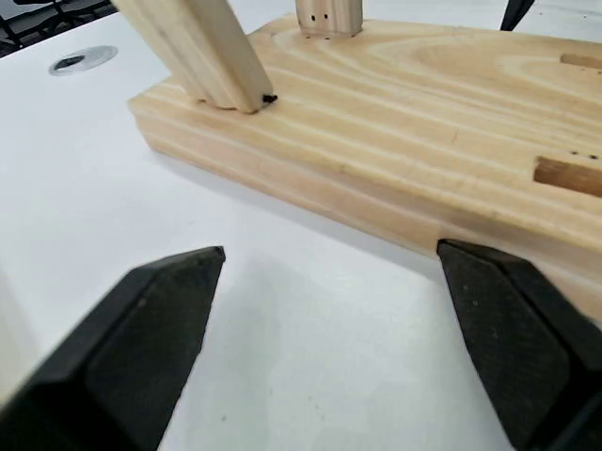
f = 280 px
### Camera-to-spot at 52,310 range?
About 10.8 cm.

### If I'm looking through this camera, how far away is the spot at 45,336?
About 10.1 cm.

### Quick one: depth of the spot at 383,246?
About 11.6 cm.

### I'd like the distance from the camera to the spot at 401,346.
About 9.2 cm.

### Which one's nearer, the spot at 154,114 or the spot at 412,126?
The spot at 412,126.

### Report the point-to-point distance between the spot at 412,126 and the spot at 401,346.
About 8.7 cm.

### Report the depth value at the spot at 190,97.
About 15.1 cm.

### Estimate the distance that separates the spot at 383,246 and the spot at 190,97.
About 12.8 cm.

